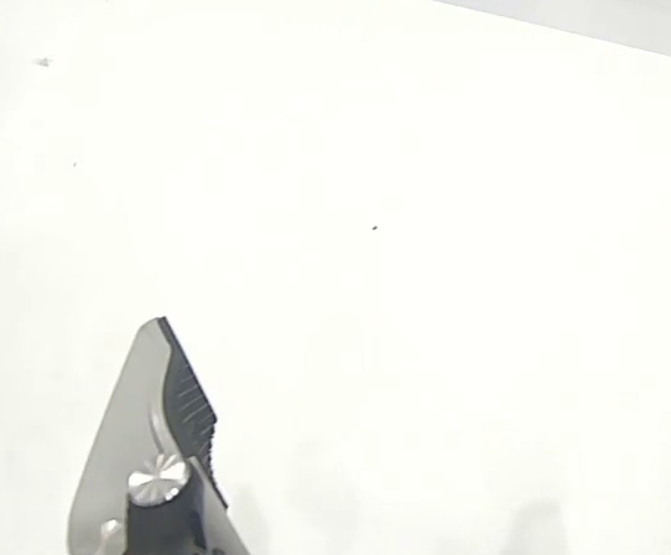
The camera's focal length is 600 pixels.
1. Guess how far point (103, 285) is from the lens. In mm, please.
Around 308 mm.
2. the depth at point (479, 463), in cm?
About 24.6 cm from the camera.
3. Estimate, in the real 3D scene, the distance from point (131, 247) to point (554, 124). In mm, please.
Around 271 mm.
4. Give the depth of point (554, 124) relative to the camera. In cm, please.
The camera is 38.4 cm from point (554, 124).
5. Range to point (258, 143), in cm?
Looks like 37.2 cm.
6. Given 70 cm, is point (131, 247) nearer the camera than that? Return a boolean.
True
